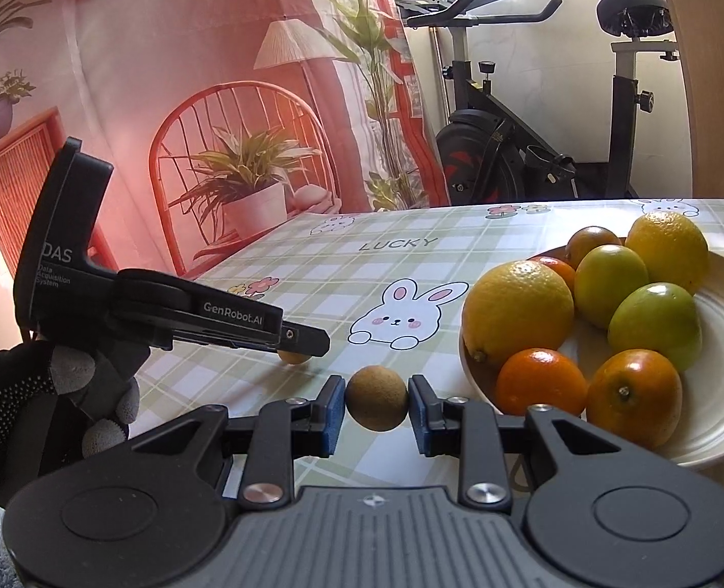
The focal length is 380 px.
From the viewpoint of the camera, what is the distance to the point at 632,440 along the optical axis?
101mm

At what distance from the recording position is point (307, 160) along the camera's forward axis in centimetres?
79.4

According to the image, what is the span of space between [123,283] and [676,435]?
0.24m

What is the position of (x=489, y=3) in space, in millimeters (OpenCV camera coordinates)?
(467, -1087, 1060)

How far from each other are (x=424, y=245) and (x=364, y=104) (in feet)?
2.26

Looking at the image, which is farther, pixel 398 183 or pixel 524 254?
pixel 398 183

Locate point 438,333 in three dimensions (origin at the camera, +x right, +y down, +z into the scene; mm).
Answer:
(50, 26, 248)

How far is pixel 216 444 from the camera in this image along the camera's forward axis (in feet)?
0.25

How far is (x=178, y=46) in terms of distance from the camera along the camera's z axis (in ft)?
1.89

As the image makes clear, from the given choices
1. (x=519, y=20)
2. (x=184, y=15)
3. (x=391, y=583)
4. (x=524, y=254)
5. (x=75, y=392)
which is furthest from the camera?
(x=519, y=20)

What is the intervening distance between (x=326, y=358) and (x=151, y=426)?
5.72 inches

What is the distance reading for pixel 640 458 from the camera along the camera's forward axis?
54 millimetres

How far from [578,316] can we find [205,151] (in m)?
0.70

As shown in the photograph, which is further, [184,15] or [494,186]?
[494,186]

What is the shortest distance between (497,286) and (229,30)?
31.38 inches

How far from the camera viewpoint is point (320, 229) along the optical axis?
22.08 inches

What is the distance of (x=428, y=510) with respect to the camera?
2.03 inches

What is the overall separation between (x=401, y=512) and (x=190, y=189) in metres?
0.74

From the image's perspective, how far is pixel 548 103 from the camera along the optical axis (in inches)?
43.69

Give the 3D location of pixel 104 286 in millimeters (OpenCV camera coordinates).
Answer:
(-109, -3, 134)

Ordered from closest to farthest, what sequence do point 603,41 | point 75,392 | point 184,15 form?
point 75,392 < point 184,15 < point 603,41

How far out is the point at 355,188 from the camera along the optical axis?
92.4cm

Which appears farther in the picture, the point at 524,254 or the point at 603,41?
the point at 603,41
